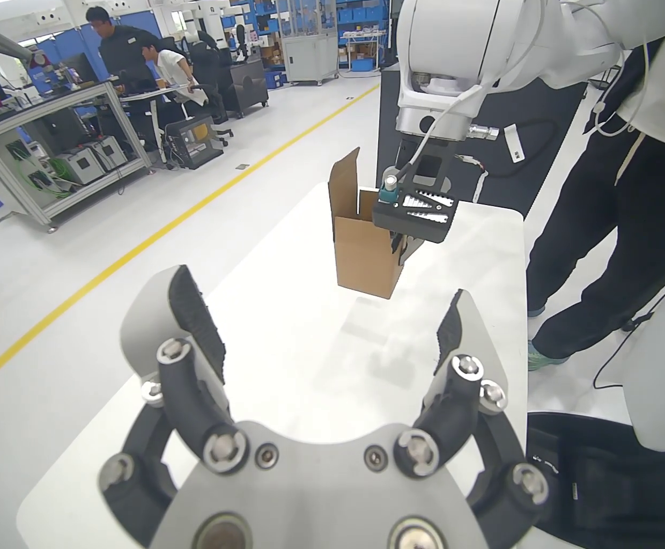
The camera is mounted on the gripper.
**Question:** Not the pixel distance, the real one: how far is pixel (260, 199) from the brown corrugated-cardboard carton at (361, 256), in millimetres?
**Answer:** About 1980 mm.

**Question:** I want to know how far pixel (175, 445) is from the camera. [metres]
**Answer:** About 0.349 m.

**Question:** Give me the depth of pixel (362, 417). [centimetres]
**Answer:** About 36.4 cm.

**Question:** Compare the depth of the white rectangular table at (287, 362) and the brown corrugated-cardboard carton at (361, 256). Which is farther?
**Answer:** The white rectangular table.

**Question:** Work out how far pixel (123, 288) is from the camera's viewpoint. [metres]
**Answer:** About 1.497 m.

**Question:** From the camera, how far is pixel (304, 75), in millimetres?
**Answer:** About 5244 mm.

